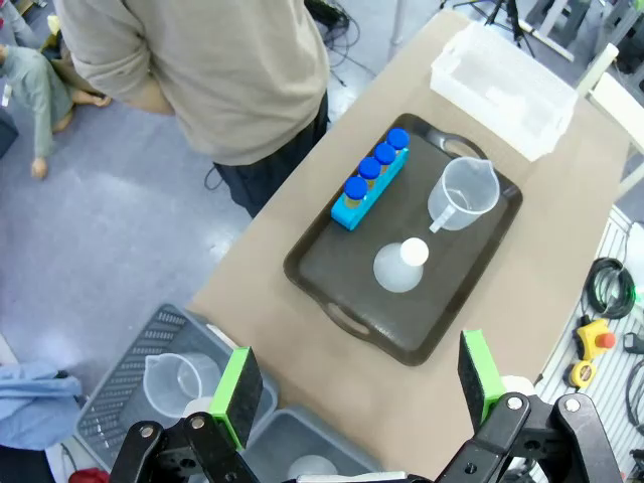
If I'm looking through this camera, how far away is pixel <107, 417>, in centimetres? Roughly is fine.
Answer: 52
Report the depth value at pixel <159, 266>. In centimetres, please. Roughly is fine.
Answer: 157
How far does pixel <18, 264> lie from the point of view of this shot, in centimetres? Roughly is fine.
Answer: 159
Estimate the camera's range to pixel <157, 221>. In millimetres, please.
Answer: 1623
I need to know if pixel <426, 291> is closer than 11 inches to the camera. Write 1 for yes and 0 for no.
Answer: 0
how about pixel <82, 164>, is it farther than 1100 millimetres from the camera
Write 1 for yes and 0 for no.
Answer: 1
